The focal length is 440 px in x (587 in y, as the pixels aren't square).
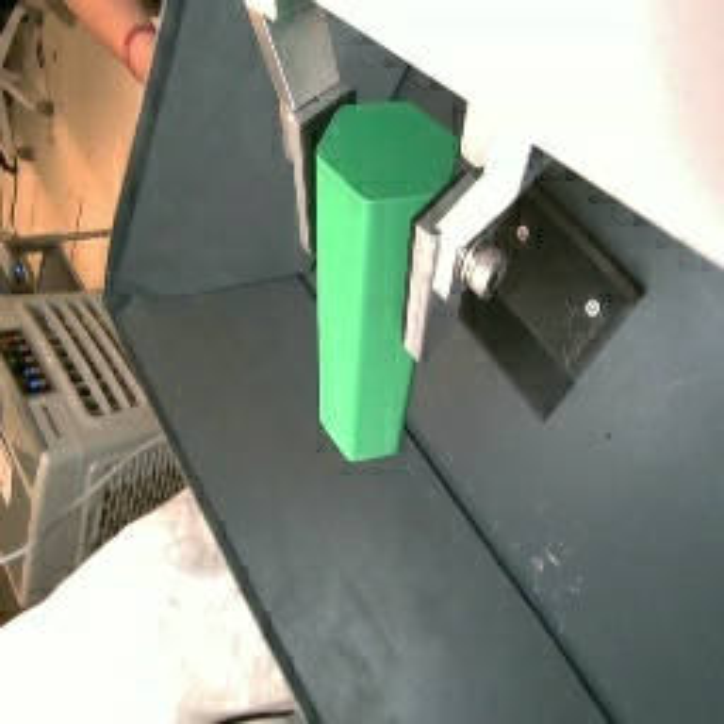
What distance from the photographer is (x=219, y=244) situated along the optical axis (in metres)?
0.519

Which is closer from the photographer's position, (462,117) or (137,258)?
(462,117)

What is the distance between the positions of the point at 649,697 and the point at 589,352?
9.02 inches

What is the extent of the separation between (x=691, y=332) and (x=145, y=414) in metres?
1.015

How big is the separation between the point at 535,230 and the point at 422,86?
0.158 meters

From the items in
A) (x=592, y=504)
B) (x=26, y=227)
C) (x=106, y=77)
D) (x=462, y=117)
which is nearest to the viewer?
(x=592, y=504)

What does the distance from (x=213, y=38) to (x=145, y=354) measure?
275 millimetres

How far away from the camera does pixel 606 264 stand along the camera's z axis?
0.309 meters

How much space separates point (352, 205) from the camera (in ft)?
0.380

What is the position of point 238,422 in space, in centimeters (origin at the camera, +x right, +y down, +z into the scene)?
(-12.8, 5.1, 49.1)

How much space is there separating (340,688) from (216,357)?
0.297 metres

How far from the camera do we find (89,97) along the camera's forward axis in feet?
7.117

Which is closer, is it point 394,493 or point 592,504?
point 592,504

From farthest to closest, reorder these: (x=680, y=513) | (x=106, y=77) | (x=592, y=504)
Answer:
(x=106, y=77), (x=592, y=504), (x=680, y=513)

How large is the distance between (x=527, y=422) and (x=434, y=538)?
12.5 cm

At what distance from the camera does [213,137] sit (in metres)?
0.465

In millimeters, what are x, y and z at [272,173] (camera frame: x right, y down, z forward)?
(-89, -154, 482)

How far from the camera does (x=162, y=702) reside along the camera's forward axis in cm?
40.3

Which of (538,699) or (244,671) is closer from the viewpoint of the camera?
(538,699)

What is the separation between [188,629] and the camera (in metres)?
0.424

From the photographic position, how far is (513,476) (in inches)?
16.67

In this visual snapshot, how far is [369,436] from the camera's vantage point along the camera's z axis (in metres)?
0.177

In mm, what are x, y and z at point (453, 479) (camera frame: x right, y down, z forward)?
(104, 92, 460)
